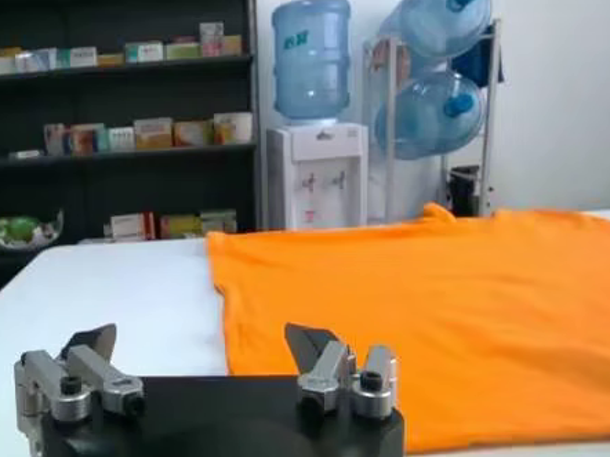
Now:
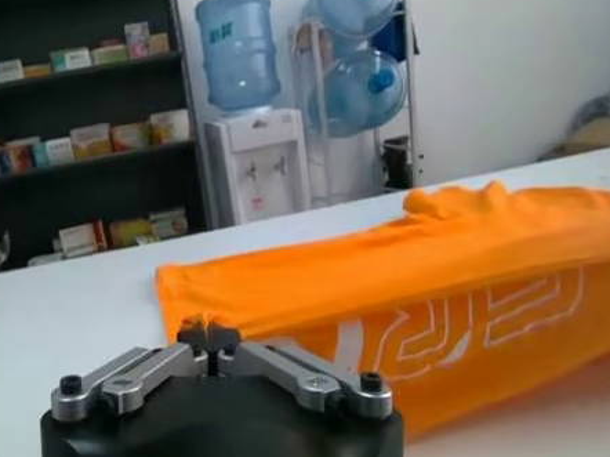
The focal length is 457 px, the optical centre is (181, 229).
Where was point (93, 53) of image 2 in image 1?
[166, 48]
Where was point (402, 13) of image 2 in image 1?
[490, 37]
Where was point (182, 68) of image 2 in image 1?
[252, 71]
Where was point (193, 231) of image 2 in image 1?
[241, 232]
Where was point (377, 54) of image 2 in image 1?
[457, 77]
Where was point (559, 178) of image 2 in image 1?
out of view
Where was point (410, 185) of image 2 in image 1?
[473, 215]
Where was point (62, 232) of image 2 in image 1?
[114, 219]
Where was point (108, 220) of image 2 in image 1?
[159, 213]
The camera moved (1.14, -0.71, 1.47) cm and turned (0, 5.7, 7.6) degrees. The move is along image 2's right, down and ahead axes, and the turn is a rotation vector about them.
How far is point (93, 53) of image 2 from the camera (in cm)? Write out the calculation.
In image 1: (166, 48)
Lens distortion: small
Without the rotation = (166, 48) rotated by (0, -5.7, -7.6) degrees = (96, 53)
Disparity in x = 96 - 93 = 3 px, too small to triangulate
Depth ≈ 164.6 cm
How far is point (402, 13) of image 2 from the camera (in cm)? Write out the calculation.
In image 1: (490, 37)
Lens distortion: small
Without the rotation = (490, 37) rotated by (0, -5.7, -7.6) degrees = (402, 14)
Disparity in y = 14 - 13 = 1 px, too small to triangulate
Depth ≈ 152.8 cm
